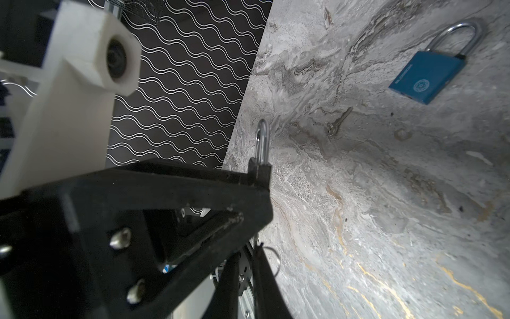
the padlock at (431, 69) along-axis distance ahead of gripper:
4.1 in
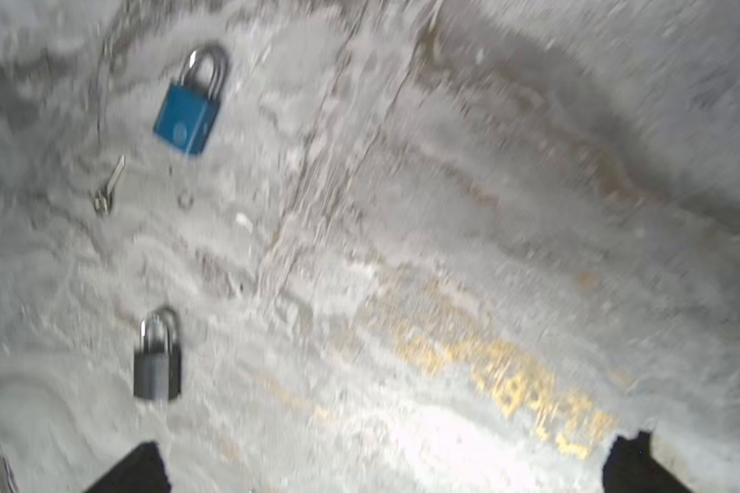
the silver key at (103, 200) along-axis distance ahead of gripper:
9.2 in
